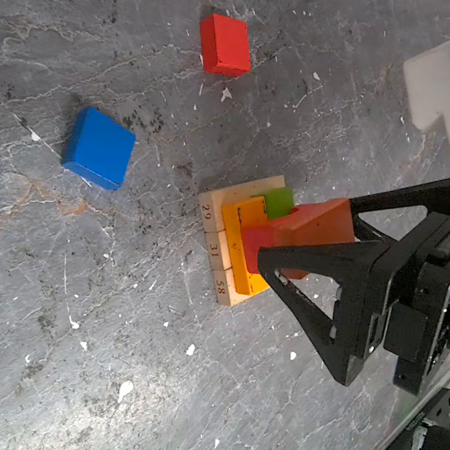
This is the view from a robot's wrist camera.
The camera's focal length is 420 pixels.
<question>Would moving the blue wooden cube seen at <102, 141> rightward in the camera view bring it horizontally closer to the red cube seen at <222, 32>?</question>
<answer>yes</answer>
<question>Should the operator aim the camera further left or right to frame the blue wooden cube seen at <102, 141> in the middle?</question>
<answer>left</answer>
